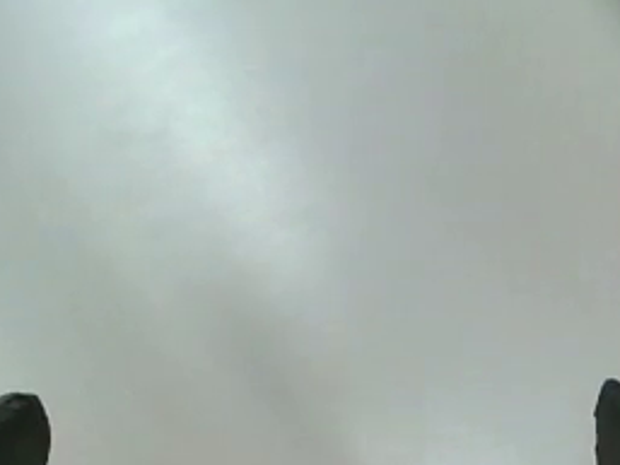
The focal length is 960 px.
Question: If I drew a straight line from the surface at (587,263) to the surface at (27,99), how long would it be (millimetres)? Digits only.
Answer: 215

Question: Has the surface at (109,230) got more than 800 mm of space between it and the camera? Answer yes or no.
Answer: No

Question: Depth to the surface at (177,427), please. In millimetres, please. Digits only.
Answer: 336

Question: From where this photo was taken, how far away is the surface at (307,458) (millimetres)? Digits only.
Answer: 335

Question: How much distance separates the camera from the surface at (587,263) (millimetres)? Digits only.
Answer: 350

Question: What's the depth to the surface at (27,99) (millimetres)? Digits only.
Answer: 357

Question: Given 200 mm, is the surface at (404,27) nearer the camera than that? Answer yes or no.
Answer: No

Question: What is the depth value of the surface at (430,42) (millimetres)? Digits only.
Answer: 364

